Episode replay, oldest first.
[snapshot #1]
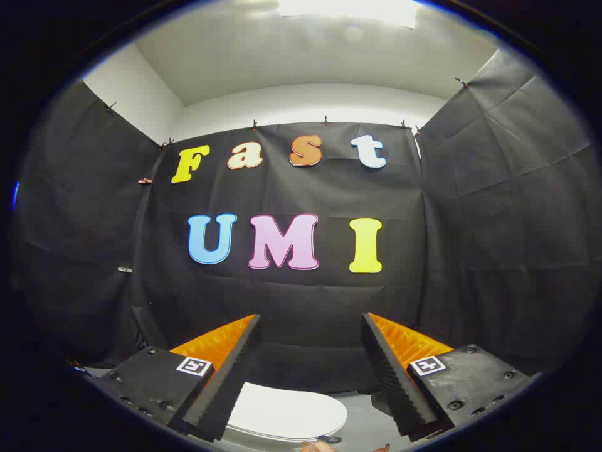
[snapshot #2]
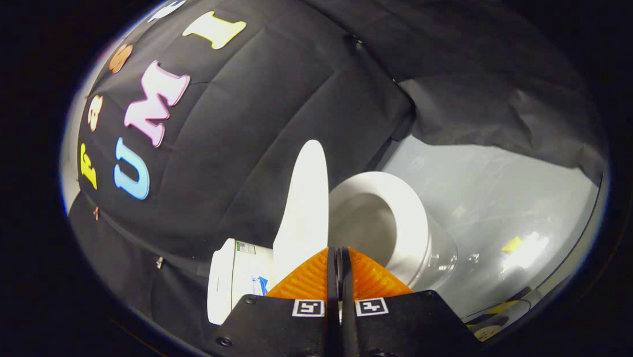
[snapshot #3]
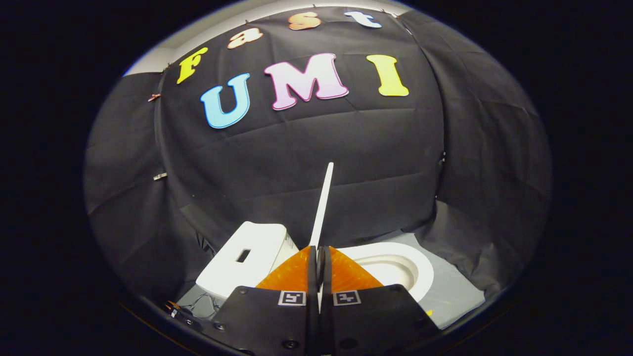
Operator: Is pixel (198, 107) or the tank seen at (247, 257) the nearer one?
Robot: The tank seen at (247, 257).
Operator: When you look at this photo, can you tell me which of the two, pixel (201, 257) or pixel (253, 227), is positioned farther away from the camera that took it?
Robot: Pixel (201, 257).
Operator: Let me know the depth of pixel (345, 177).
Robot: 84.6 cm.
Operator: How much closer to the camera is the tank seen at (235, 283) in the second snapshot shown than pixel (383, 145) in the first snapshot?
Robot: 65.4 cm.
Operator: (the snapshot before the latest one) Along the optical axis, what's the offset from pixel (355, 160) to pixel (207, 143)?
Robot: -30.7 cm.
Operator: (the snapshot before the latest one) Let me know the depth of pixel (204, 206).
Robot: 83.5 cm.
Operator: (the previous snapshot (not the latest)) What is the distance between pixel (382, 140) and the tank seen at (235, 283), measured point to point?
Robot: 103.8 cm.
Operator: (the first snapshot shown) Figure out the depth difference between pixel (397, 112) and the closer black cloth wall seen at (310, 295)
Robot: 55.3 cm.
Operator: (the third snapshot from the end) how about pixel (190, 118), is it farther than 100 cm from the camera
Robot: Yes.
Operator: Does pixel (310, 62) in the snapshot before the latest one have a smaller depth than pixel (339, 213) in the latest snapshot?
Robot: Yes.
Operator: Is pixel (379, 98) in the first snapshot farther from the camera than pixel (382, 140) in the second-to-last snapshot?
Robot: Yes.
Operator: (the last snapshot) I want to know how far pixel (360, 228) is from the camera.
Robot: 102.4 cm.
